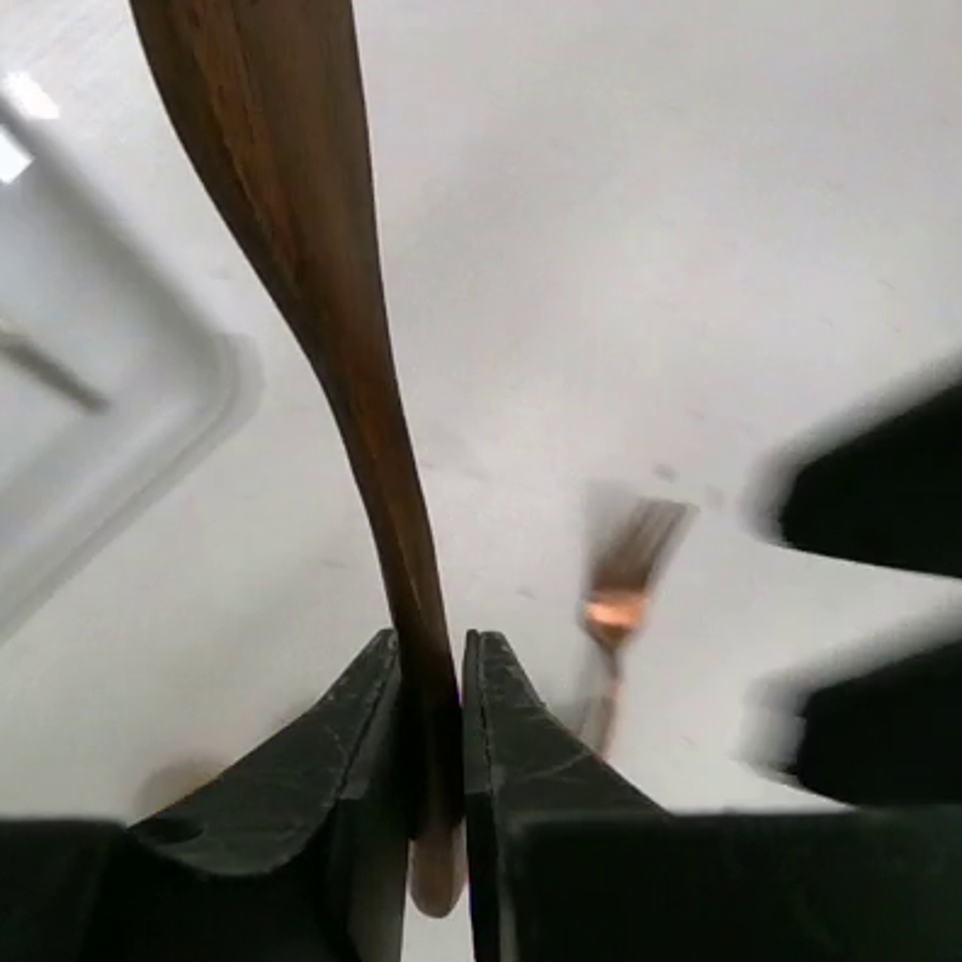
the fork near x=625, y=569 L/R	right
